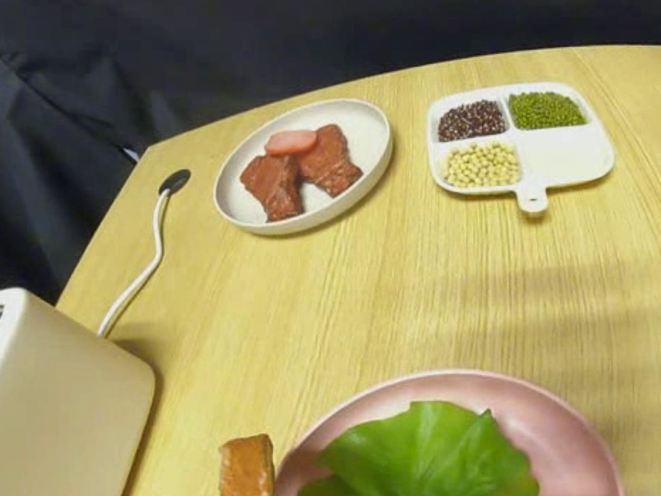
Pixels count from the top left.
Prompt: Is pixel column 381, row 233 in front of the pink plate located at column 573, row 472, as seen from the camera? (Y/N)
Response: N

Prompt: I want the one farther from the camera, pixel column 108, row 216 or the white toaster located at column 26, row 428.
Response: pixel column 108, row 216

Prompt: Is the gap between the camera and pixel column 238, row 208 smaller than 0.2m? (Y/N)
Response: N

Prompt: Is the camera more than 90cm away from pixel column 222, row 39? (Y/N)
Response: N

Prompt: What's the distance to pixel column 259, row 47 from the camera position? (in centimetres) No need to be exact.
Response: around 72cm

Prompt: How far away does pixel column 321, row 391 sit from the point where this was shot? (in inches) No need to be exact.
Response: around 12in

